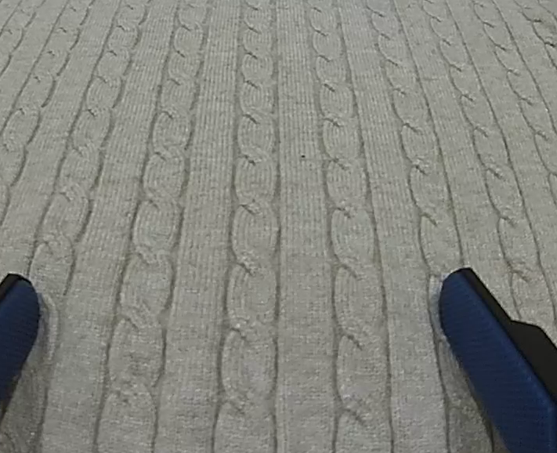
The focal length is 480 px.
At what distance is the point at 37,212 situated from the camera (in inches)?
4.81

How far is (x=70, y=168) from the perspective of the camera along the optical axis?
13.2cm

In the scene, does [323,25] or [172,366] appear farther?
[323,25]

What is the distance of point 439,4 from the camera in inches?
7.60

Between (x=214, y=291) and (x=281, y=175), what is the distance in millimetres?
39

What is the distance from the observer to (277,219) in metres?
0.12

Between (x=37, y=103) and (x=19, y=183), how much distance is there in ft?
0.12

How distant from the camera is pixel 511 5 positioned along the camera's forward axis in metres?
0.19

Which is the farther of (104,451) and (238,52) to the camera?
(238,52)

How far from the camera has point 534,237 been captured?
121mm

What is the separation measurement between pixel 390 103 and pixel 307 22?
0.06m

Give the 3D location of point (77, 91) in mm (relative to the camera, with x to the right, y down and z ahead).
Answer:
(-70, -46, 153)

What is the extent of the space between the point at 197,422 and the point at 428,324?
0.06 m

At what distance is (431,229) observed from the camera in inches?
4.86

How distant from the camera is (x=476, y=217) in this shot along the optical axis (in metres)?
0.13

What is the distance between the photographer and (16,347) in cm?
9.2

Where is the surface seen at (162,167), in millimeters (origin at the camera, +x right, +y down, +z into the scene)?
(-33, -16, 134)

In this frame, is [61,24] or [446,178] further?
[61,24]

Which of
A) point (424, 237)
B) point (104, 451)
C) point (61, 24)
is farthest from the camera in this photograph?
point (61, 24)

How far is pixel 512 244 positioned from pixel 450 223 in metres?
0.02

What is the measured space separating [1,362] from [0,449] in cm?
2.3

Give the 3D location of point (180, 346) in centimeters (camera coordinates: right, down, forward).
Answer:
(-2.1, 2.7, 10.4)

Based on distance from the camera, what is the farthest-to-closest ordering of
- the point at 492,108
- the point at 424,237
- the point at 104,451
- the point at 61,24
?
the point at 61,24 → the point at 492,108 → the point at 424,237 → the point at 104,451
